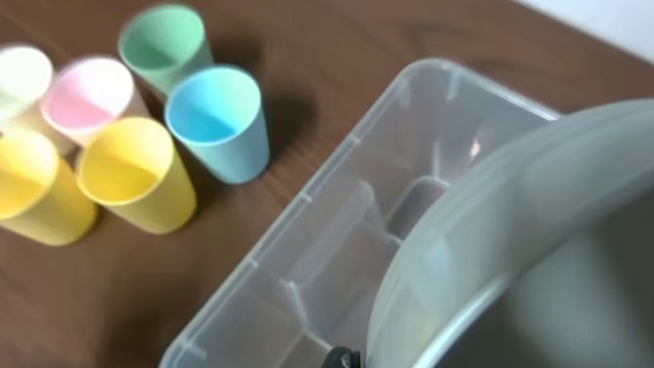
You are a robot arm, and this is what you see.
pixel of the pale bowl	(x=623, y=282)
